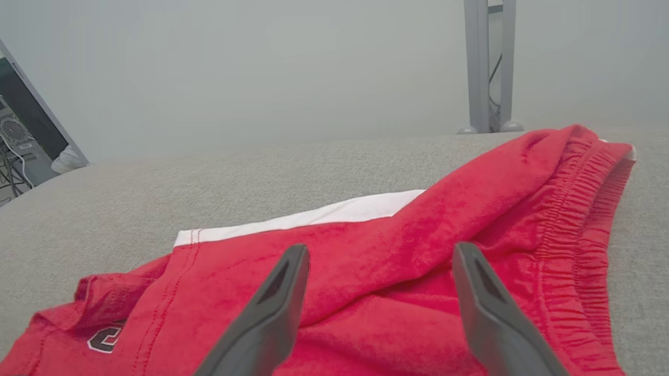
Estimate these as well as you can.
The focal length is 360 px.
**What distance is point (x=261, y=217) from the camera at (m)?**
About 0.296 meters from the camera.

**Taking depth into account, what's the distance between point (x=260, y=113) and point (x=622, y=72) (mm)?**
approx 625 millimeters

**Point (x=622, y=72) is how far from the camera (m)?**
It's roughly 0.500 meters from the lens.

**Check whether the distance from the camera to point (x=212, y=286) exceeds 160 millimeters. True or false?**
True.

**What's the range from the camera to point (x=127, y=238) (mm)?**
It's roughly 328 millimeters from the lens.

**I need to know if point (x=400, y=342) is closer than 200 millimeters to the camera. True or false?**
True.

